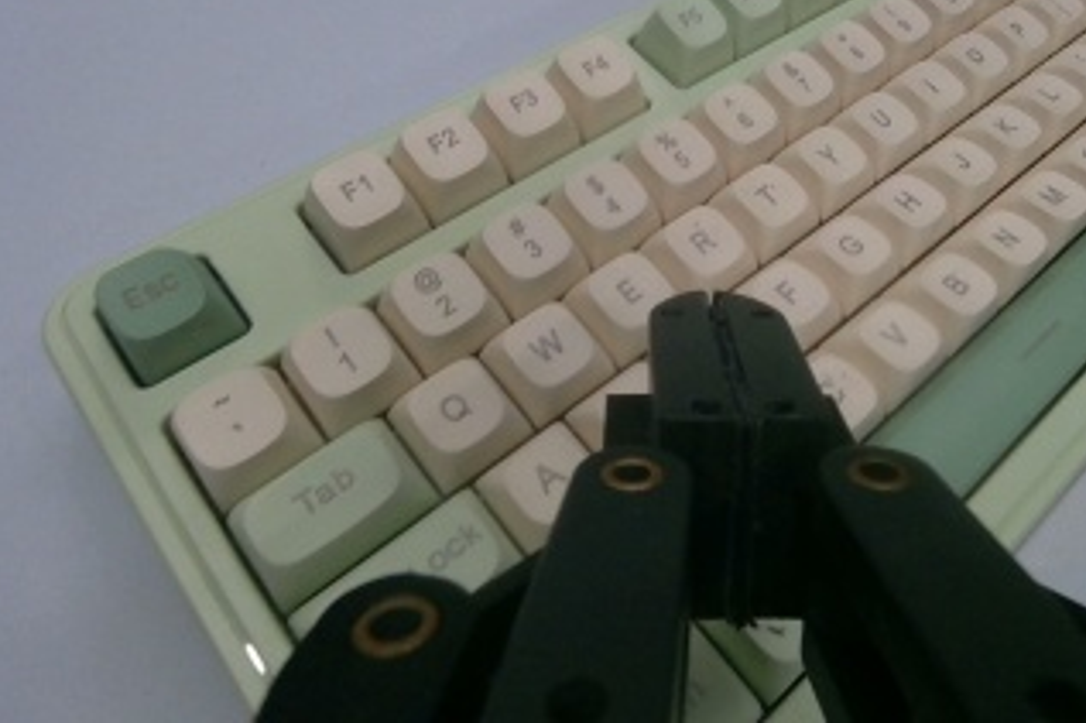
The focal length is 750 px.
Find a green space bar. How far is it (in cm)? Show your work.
Position in the image: (960, 423)
Endpoints: (1012, 306), (1077, 371)
Apparent span = √((1077 - 1012)² + (371 - 306)²) = 92 px
True span ≈ 1.7 cm
Depth = focal length × true span / apparent span = 750 × 1.7 / 92 = 13.9 cm
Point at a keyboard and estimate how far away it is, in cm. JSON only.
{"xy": [964, 131], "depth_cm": 17.2}
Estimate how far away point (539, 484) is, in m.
0.117
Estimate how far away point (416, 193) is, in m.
0.144
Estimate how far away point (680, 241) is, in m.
0.144
